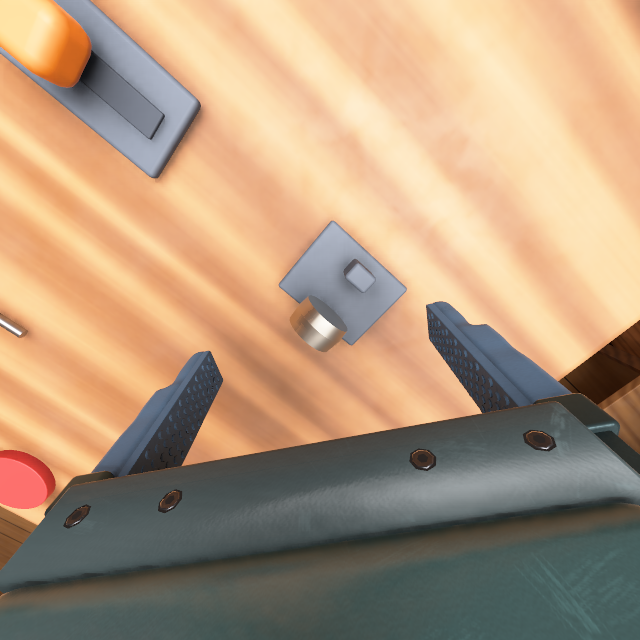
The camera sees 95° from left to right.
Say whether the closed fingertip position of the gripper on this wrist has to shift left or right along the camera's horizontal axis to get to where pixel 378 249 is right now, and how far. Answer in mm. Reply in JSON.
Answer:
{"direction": "right", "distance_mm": 39}

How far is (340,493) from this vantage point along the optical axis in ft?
0.171

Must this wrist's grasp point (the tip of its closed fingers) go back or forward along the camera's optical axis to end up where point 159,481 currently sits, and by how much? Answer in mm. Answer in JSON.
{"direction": "back", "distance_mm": 88}

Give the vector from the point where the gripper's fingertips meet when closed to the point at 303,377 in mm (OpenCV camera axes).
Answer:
(-12, 32, 74)

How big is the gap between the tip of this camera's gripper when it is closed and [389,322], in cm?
7.7

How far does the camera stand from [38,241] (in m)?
0.196

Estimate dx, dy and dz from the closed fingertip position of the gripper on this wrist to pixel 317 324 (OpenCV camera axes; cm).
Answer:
(-0.1, -1.0, 1.4)

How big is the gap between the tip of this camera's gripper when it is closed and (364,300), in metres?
0.061

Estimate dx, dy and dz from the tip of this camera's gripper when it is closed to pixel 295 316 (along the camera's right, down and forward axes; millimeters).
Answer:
(-14, -15, 22)

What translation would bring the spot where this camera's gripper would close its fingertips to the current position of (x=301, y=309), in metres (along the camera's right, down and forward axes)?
(-0.010, -0.019, 0.020)

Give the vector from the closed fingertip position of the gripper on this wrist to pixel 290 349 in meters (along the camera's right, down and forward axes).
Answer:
(-0.021, 0.009, 0.066)

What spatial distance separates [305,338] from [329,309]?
0.101 ft

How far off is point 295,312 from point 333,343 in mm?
29

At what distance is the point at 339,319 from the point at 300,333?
0.031 meters

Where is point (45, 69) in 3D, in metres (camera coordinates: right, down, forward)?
(-0.123, -0.112, 0.132)

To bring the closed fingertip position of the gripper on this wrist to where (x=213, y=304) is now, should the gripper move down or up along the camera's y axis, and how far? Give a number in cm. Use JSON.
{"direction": "up", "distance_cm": 2.4}

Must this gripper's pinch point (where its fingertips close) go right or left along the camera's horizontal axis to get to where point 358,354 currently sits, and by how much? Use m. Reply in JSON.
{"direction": "right", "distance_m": 0.029}

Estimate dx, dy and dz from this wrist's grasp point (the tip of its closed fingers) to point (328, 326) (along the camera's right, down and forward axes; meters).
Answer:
(0.005, -0.009, 0.014)

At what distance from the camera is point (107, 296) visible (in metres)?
0.208

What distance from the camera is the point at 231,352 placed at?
220 millimetres
